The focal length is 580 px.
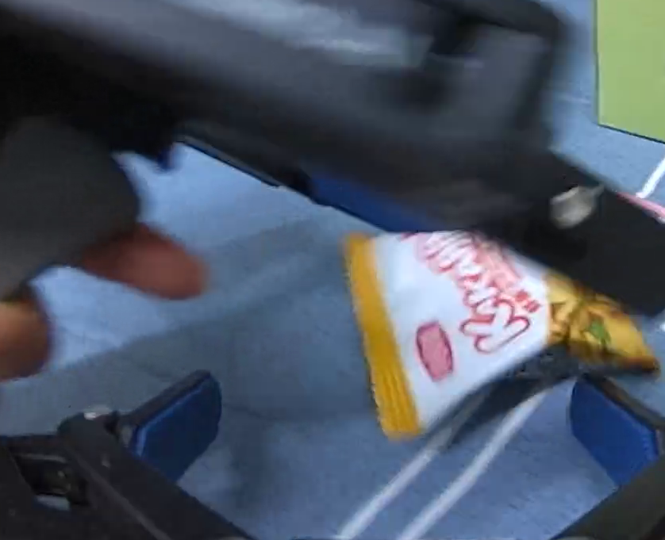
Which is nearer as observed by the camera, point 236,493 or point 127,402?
point 236,493

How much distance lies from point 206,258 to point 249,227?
2.4 centimetres

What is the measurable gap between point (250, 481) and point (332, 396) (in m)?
0.039

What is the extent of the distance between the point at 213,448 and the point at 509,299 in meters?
0.106

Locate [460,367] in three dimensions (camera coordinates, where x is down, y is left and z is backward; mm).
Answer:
(27, -35, -159)

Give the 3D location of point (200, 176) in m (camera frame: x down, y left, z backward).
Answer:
(-0.049, 0.071, -0.309)

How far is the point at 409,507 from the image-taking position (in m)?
0.155

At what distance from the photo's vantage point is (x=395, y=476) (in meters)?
0.164

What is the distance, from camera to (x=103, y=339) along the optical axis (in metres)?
0.237

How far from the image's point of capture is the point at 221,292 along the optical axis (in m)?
0.240

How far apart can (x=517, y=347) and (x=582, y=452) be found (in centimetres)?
3.6

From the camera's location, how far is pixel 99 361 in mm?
229

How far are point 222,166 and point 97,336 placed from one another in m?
0.116

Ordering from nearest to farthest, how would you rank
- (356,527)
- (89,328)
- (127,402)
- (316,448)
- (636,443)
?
1. (636,443)
2. (356,527)
3. (316,448)
4. (127,402)
5. (89,328)

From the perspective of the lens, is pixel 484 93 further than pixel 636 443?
No

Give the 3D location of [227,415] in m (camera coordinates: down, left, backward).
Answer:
(0.049, 0.036, -0.195)

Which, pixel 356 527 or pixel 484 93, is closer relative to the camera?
pixel 484 93

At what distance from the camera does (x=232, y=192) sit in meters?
0.290

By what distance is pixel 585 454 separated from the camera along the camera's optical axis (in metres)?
0.151

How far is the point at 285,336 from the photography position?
0.214 meters

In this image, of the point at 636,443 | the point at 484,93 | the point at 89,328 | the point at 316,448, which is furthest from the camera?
the point at 89,328

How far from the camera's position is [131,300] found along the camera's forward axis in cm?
25.1

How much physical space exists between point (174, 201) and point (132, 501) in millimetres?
244
